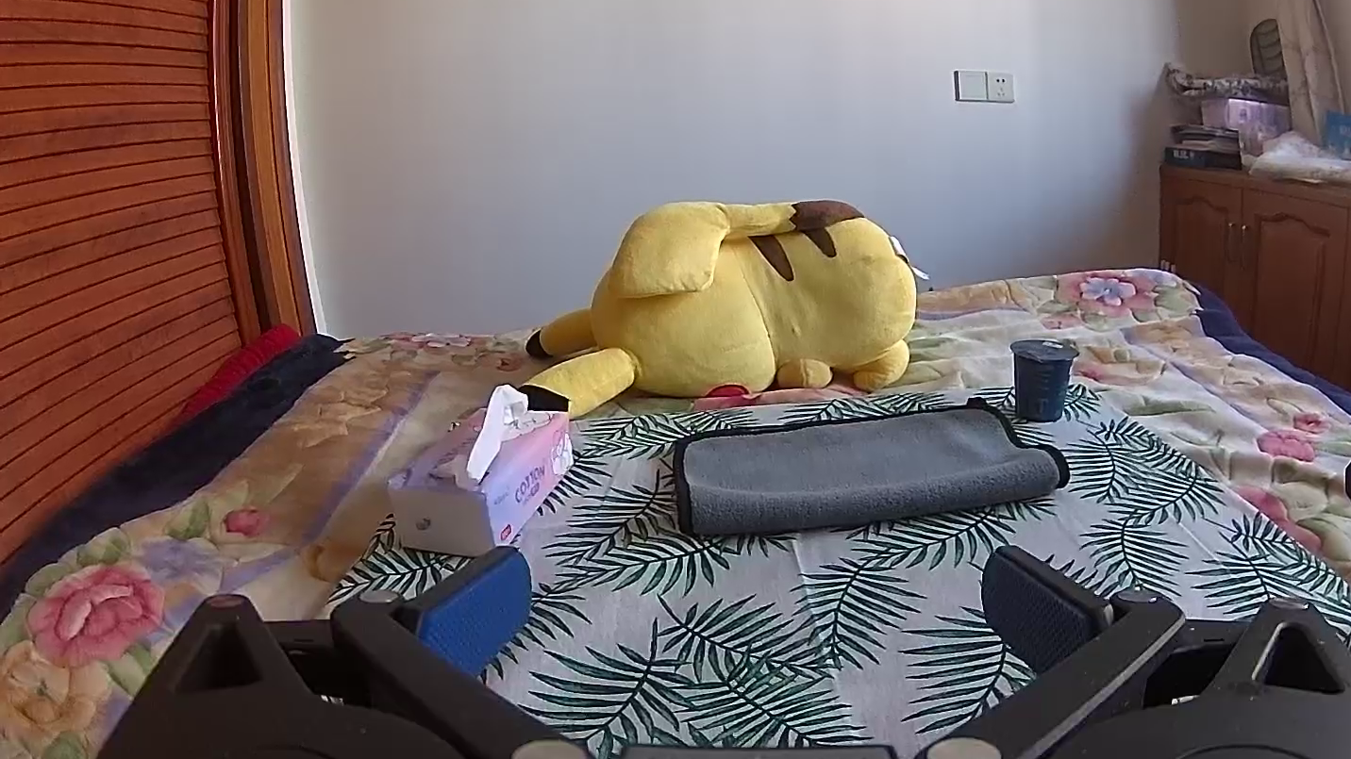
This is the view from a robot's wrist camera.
(1) If you're looking at the yellow plush toy in the image and want to look at the dark blue cup next, which way do you shift your gaze, right or left? Return JSON.
Solution: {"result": "right"}
(2) To narrow the gap between the dark blue cup and the yellow plush toy by nudging only the yellow plush toy, which side of the yellow plush toy do you touch, right or left, in the camera's view? Return JSON.
Solution: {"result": "left"}
